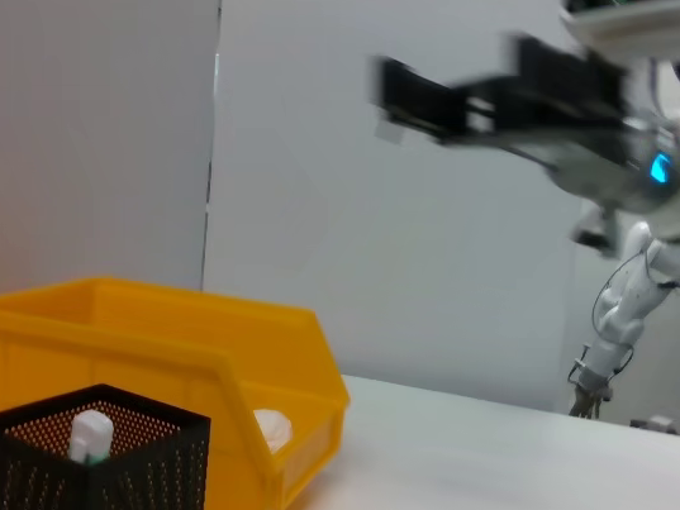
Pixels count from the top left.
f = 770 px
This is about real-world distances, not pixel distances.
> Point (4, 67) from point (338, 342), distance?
Roughly 0.456 metres
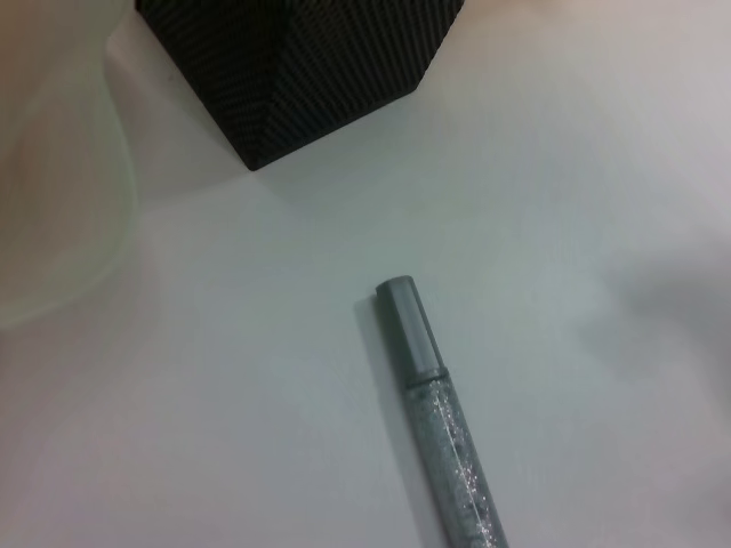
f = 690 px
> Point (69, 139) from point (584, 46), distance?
Roughly 0.207 metres
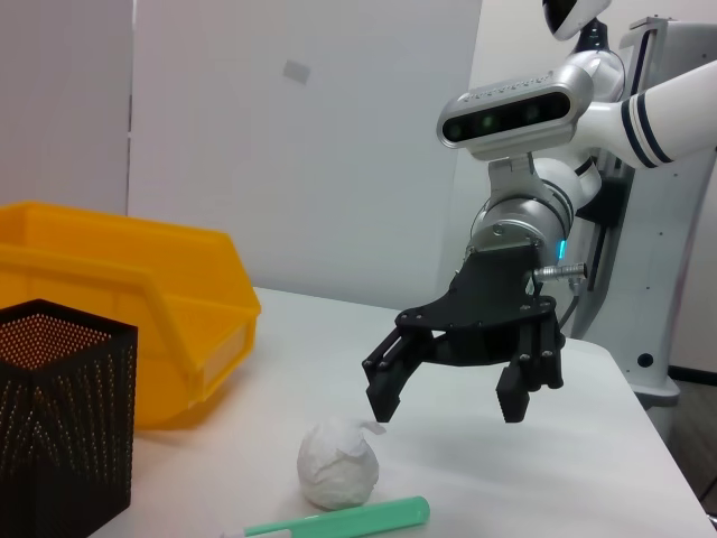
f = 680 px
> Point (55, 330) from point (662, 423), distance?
Roughly 2.177 metres
